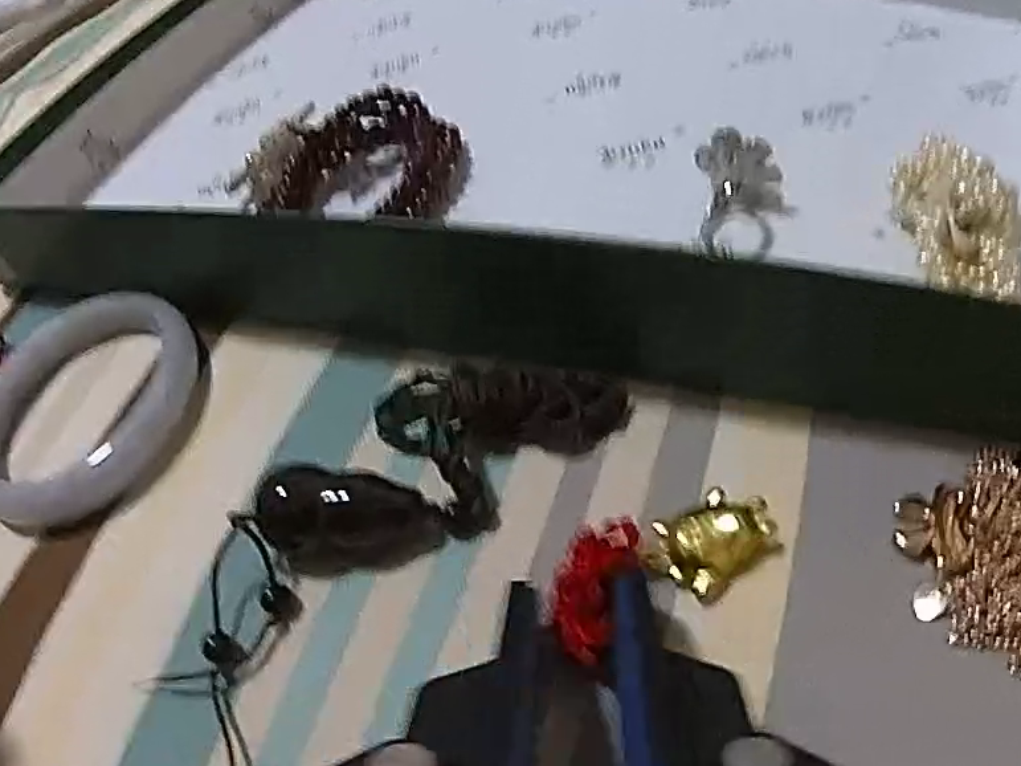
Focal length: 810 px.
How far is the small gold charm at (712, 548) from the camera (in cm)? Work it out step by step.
Physical size ≈ 1.5 cm
Opposite edges: (688, 506), (732, 582)
Apparent size = √((732 - 688)² + (582 - 506)²) = 88 px
Distance = focal length × physical size / apparent size = 810 × 1.5 / 88 = 13.8 cm
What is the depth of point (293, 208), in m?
0.209
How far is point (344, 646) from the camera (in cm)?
13.2
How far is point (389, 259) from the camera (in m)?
0.153
